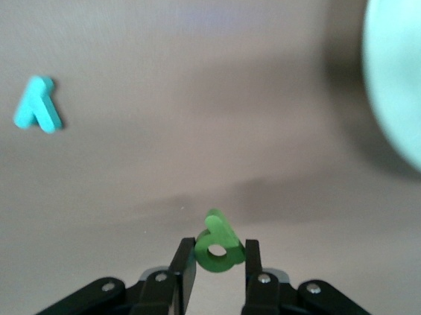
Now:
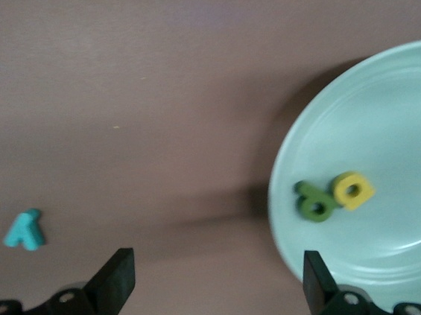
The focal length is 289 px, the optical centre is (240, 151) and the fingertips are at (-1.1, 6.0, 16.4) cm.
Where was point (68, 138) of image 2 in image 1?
out of view
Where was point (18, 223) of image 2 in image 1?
[29, 92]
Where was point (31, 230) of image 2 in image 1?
[46, 105]
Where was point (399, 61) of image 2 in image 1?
out of view
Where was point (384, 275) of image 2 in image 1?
out of view
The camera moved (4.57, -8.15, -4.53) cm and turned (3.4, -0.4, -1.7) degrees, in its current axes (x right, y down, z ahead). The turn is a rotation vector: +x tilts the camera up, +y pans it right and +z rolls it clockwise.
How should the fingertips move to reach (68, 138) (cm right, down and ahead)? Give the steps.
In image 1: out of view, so can't triangulate
Depth by eye ≈ 20.4 cm
Right of the camera = (x - centre x) × depth / focal length = (68 - 240) × 20.4 / 289 = -12.1 cm
Down from the camera = (y - centre y) × depth / focal length = (138 - 151) × 20.4 / 289 = -0.9 cm
Offset = (right, down, depth) - fingertips = (-12.1, -0.9, 20.4) - (-1.1, 6.0, 16.4) = (-11.0, -6.9, 4.0) cm
Would closing now pinch that exact spot? no
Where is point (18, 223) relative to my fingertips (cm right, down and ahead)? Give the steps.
In image 1: (29, 92)
Lens distortion: small
With the camera's turn undone = (29, 92) rotated by (-3.4, 0.4, 1.7) degrees = (36, 104)
Shift in y = 104 - 223 = -119 px
Pixels from centre = 104 - 151 = -47 px
Depth = (focal length × move down - pixels from centre × move ahead) / shift = (289 × (-8.15) - (-47) × (-4.53)) / (-119) = (-2355.35 - 212.91) / (-119) = -2568.26 / (-119) = 21.6 cm
Right of the camera ≈ -16.8 cm
Down from the camera ≈ 5.4 cm
Offset = (right, down, depth) - fingertips = (-16.8, 5.4, 21.6) - (-1.1, 6.0, 16.4) = (-15.7, -0.6, 5.2) cm
Would closing now pinch that exact spot? no
